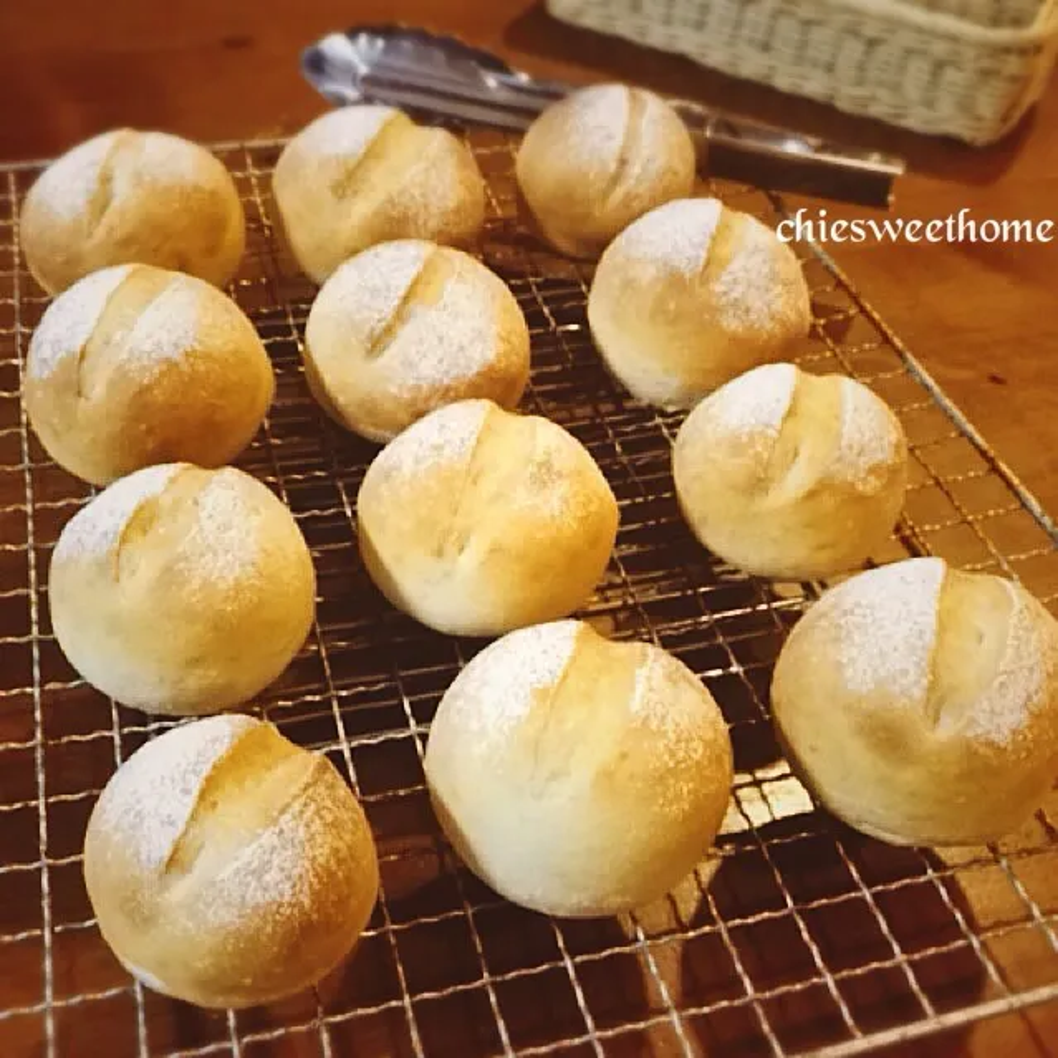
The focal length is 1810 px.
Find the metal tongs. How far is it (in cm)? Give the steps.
Position in the image: (525, 96)
Opposite edges: (307, 52), (893, 181)
Size in the image = sqrt((893 - 307)**2 + (181 - 52)**2) = 600 px
Physical size ~ 22.3 cm
Distance from the camera = focal length * physical size / size in the image = 1810 * 22.3 / 600 = 67.3 cm
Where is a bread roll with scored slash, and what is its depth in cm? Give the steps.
Position in the image: (580, 770)
Opposite edges: (434, 717), (719, 823)
Size in the image = sqrt((719 - 434)**2 + (823 - 717)**2) = 304 px
Physical size ~ 7.0 cm
Distance from the camera = focal length * physical size / size in the image = 1810 * 7.0 / 304 = 41.7 cm
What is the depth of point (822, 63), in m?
0.701
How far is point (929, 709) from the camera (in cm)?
42.7
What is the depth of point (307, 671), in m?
0.485
